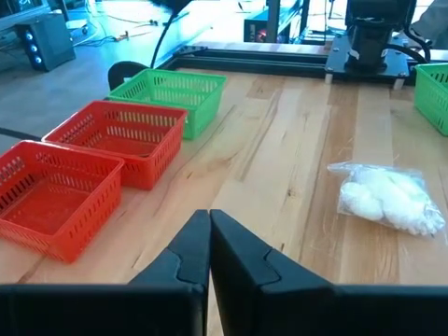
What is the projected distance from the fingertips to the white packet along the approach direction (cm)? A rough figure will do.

approx. 16 cm

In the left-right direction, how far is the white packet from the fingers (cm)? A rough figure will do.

18 cm to the right

